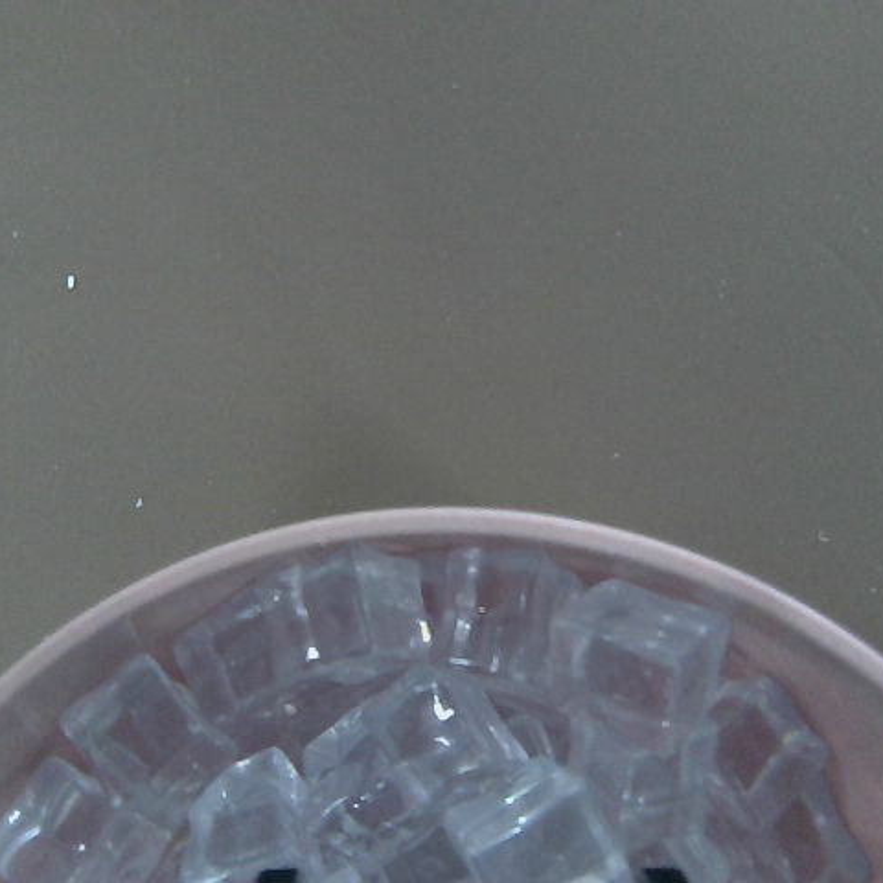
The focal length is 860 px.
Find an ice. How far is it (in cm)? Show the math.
Pixel: (140, 731)
Endpoints: (98, 690), (199, 791)
Size in pixels = √((199 − 98)² + (791 − 690)²) = 143 px
Real size ≈ 2.8 cm
Distance = focal length × real size ÷ size in pixels = 860 × 2.8 ÷ 143 = 16.8 cm
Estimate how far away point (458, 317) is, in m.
0.219
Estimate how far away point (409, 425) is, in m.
0.220
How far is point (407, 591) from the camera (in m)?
0.155
